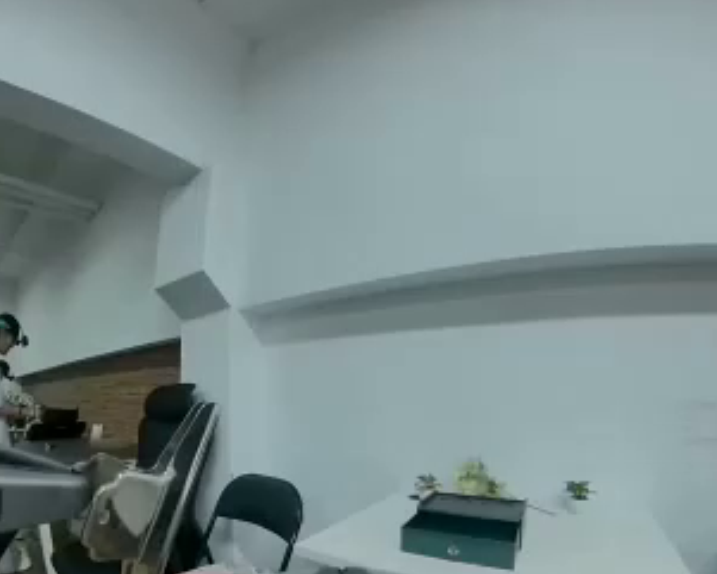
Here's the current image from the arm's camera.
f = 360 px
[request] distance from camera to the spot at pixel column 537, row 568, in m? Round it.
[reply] 0.5 m
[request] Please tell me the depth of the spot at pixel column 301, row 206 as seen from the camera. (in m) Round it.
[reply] 1.5 m
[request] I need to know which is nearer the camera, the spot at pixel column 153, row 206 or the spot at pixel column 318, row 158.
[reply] The spot at pixel column 318, row 158
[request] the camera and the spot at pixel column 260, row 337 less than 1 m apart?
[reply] No
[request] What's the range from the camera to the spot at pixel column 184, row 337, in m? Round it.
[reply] 1.7 m
